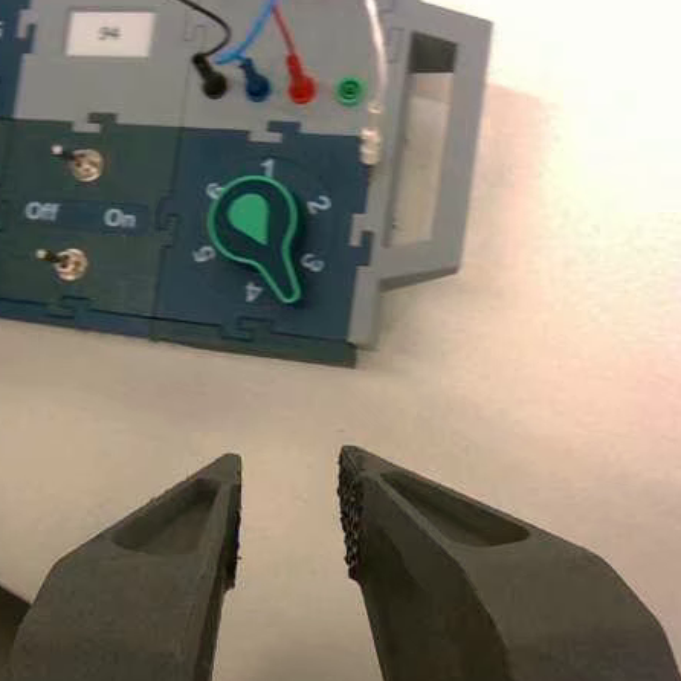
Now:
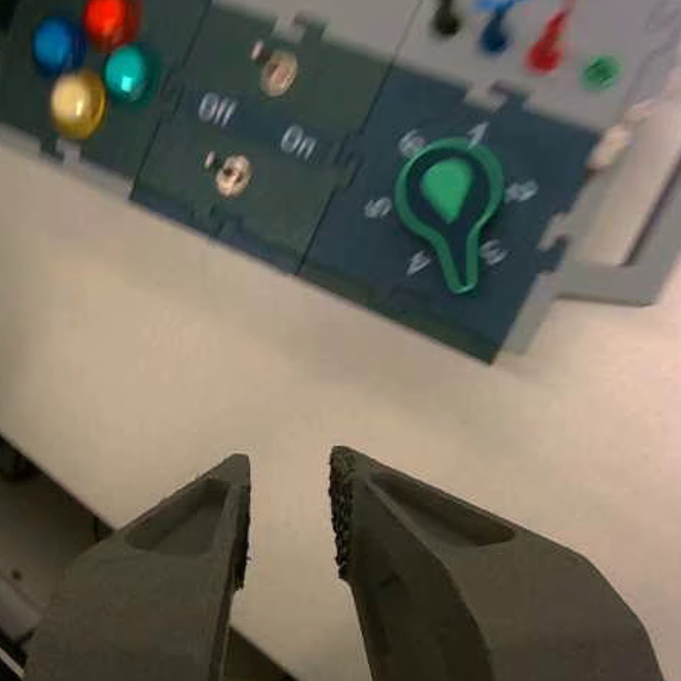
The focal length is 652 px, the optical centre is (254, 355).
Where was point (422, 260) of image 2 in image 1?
[256, 287]
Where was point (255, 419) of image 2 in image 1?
[148, 464]
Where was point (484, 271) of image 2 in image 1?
[309, 280]
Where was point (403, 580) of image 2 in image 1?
on the gripper
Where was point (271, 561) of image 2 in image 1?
hidden
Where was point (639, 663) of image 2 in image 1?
on the gripper
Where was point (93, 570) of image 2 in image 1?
on the gripper
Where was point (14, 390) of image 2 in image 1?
out of view
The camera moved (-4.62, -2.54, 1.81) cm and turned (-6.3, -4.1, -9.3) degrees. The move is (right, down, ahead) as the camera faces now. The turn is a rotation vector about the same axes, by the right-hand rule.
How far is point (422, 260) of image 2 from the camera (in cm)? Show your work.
Same point in image 1: (256, 287)
Lens distortion: small
With the camera's turn undone = (256, 287) rotated by (6.3, 4.1, 9.3) degrees = (320, 218)
Parallax in x = 320 − 422 = -102 px
Pixels from centre = 320 − 254 = 66 px
Depth = (focal length × move right − pixels from centre × move ahead) ÷ parallax = (652 × (-4.62) − 66 × 1.81) ÷ (-102) = (-3012.24 − 119.46) ÷ (-102) = -3131.7 ÷ (-102) = 30.7 cm
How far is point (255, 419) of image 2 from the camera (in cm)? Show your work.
Same point in image 1: (148, 464)
Lens distortion: small
With the camera's turn undone = (148, 464) rotated by (6.3, 4.1, 9.3) degrees = (186, 377)
Parallax in x = 186 − 255 = -69 px
Pixels from centre = 186 − 254 = -68 px
Depth = (focal length × move right − pixels from centre × move ahead) ÷ parallax = (652 × (-4.62) − (-68) × 1.81) ÷ (-69) = (-3012.24 − (-123.08)) ÷ (-69) = -2889.16 ÷ (-69) = 41.9 cm
